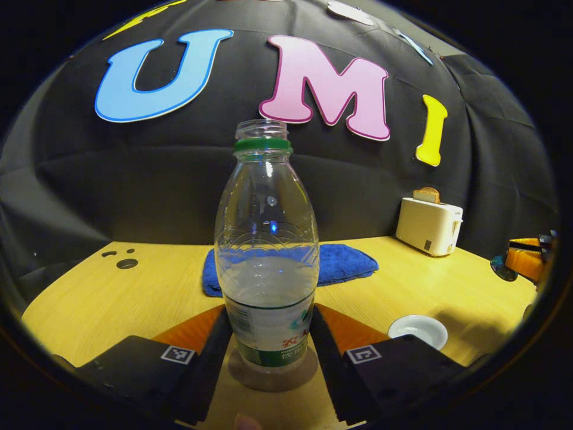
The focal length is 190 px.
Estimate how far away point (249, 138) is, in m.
0.085
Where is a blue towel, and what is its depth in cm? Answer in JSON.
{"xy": [346, 264], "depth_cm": 33.7}
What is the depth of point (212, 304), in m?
0.253
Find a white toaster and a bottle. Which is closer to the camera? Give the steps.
White toaster: pixel (428, 220), depth ≈ 39.1 cm
Bottle: pixel (267, 236), depth ≈ 8.4 cm
Comparison: 8.4 < 39.1
Closer to the camera: bottle
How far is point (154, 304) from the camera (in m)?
0.229
